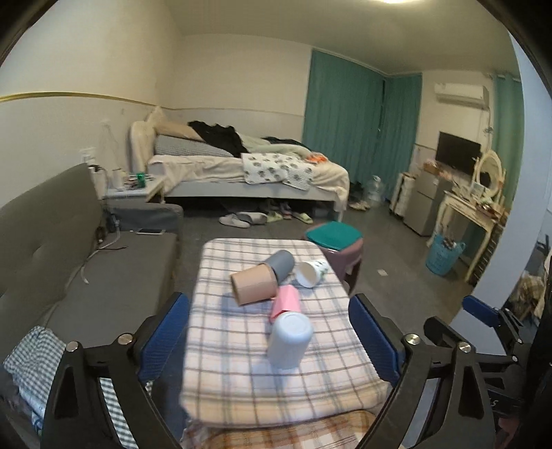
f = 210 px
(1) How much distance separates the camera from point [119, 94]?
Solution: 1097mm
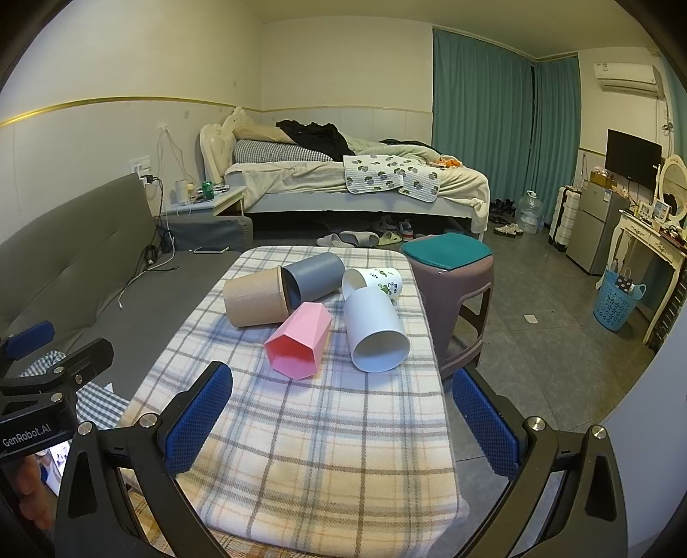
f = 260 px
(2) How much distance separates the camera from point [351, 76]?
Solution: 2448mm
